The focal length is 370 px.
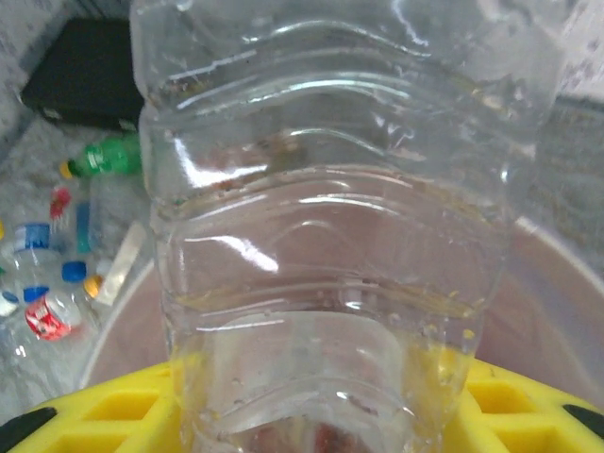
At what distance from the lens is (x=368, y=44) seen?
214mm

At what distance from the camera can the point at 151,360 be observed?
0.684ft

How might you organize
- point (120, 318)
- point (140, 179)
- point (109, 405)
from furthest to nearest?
point (140, 179)
point (120, 318)
point (109, 405)

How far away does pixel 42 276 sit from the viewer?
1.845 feet

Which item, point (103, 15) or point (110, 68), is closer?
point (110, 68)

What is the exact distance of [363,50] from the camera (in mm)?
214

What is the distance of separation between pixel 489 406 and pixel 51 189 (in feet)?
2.441

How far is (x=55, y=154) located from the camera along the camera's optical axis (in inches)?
26.21

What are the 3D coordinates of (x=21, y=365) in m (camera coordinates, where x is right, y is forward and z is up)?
(-0.403, 0.522, -0.199)

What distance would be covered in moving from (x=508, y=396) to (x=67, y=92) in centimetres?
75.3

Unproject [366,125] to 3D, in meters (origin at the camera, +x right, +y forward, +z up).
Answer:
(0.036, 0.206, 0.057)

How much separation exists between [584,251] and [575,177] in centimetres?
10.0

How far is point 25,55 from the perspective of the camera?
70.4 centimetres

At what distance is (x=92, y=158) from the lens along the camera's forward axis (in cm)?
56.3

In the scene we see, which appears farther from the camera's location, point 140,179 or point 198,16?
point 140,179

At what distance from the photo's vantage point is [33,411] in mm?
63

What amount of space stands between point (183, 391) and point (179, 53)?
0.697 ft

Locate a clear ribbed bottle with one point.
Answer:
[321, 236]
